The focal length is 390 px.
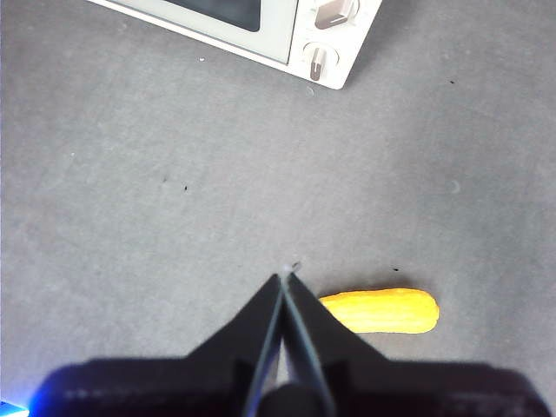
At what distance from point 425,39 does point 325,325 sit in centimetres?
50.1

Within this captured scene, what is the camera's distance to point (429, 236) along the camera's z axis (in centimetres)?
44.5

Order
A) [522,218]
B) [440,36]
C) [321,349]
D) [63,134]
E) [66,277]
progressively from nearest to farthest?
[321,349]
[66,277]
[63,134]
[522,218]
[440,36]

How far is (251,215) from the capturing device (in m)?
0.43

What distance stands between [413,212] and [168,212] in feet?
0.90

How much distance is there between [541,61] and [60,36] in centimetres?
59.4

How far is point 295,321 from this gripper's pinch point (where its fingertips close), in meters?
0.03

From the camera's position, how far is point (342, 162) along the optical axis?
45.4cm

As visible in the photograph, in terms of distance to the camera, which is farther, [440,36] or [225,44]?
[440,36]

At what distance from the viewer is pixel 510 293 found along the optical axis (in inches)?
17.37

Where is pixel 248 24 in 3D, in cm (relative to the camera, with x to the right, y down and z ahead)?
(-3.7, -18.1, 38.9)

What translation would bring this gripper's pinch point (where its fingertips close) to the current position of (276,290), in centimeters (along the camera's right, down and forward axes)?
(-0.2, -0.2, -2.0)

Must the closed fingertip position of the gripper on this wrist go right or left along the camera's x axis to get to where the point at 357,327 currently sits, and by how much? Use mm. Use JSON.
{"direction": "right", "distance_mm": 72}

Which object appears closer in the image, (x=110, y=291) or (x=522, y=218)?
(x=110, y=291)

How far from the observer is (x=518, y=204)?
0.46m

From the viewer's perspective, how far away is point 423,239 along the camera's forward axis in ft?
1.46

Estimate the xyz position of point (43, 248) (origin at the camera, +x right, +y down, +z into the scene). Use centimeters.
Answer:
(-24.7, 4.2, 40.1)

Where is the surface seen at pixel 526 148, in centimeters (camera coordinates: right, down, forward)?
(29.6, -7.3, 48.1)

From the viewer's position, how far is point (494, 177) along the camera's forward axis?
46.8 cm

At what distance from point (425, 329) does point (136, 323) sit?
0.29m

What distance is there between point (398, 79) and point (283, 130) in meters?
0.16

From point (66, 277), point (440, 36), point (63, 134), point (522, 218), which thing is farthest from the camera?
point (440, 36)

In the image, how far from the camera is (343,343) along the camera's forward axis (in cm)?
8.6

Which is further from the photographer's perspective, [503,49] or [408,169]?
[503,49]

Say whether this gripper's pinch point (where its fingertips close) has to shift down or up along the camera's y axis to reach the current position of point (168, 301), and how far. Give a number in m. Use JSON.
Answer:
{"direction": "down", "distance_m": 0.070}

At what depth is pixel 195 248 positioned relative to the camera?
1.368ft

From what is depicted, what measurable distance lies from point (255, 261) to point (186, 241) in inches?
3.04
